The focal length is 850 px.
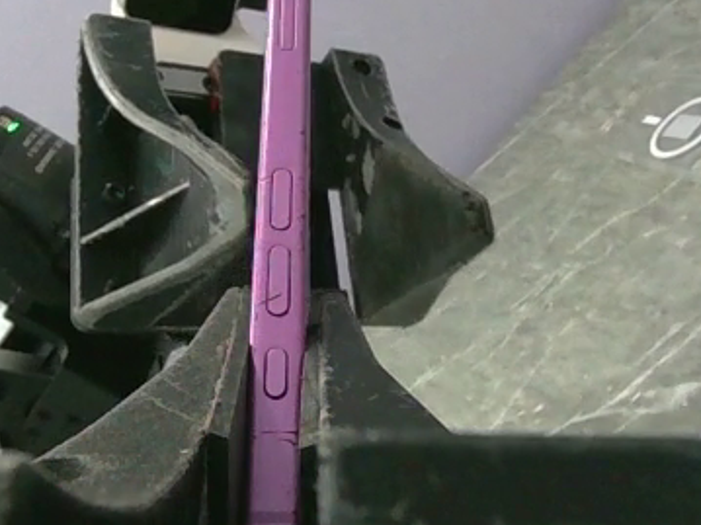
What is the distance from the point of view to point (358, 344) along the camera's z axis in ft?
0.377

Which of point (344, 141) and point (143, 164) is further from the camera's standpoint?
point (344, 141)

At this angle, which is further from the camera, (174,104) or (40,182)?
(40,182)

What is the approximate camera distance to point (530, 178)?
0.698m

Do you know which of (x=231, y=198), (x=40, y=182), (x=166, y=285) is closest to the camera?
(x=231, y=198)

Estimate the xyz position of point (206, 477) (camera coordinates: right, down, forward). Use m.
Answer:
(-0.012, 0.017, 0.069)

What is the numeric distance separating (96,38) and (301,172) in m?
0.154

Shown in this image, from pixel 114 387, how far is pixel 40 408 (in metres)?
0.037

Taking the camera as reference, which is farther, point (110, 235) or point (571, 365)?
point (571, 365)

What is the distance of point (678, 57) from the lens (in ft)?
2.104

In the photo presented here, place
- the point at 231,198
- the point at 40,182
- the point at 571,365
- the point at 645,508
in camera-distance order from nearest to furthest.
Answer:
the point at 645,508, the point at 231,198, the point at 40,182, the point at 571,365

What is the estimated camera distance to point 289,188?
129mm

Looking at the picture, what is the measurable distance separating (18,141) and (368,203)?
158 millimetres

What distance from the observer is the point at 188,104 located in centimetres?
26.6

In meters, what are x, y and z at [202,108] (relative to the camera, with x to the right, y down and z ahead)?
(-0.048, -0.050, 0.270)

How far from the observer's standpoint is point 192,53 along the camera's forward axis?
296 millimetres

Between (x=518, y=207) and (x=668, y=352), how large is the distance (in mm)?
250

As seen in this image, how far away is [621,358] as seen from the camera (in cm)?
47.3

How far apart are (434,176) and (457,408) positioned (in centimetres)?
36.1

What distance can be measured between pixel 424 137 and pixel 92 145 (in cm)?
57.7

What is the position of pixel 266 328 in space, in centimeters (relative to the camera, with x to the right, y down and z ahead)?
(-1.2, 0.9, 11.6)

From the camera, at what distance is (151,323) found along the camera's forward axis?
0.226 m

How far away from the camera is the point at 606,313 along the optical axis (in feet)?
1.675
